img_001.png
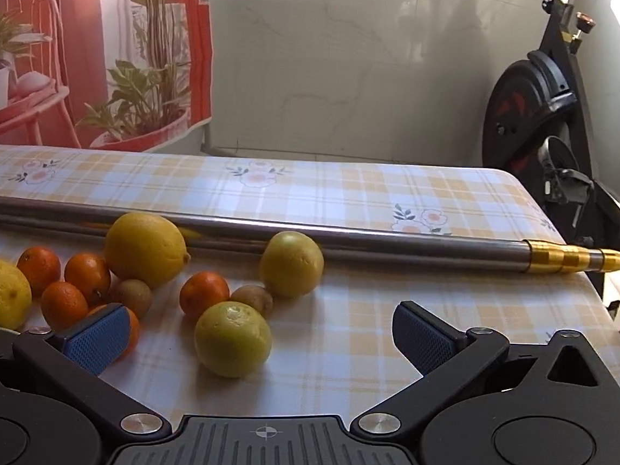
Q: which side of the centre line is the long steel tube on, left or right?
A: Left
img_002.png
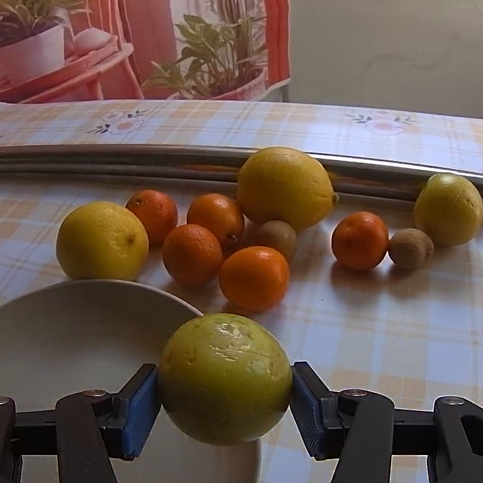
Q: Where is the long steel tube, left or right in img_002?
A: Right
